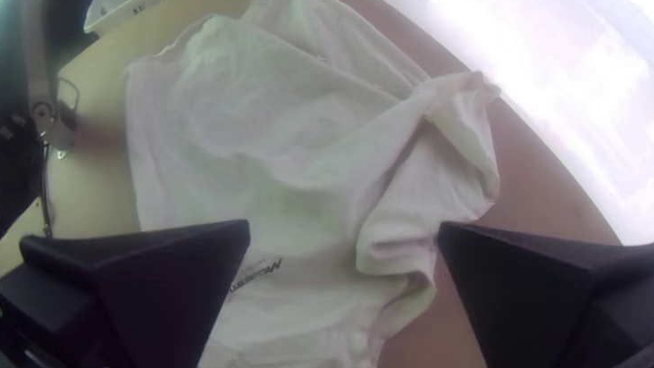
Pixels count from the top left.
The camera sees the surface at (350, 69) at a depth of 44.2 cm.
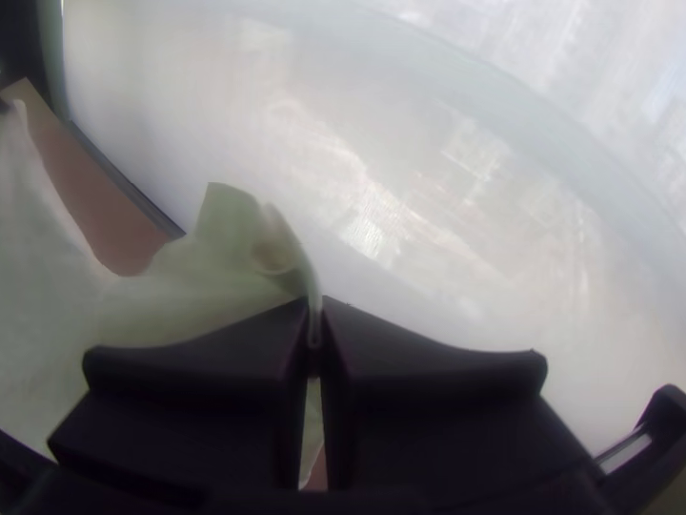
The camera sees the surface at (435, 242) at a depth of 40.6 cm.
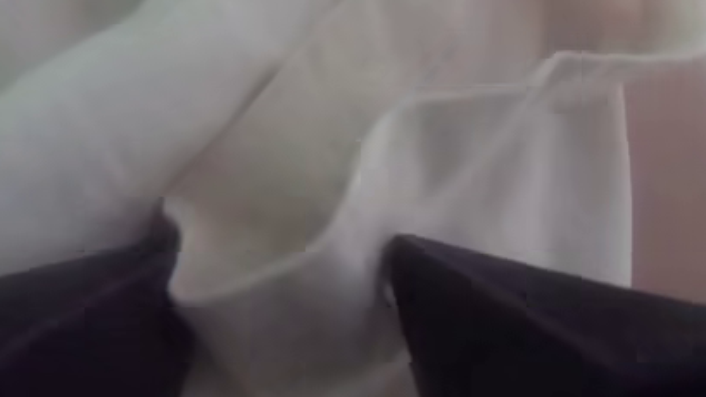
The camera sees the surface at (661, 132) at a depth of 15.6 cm.
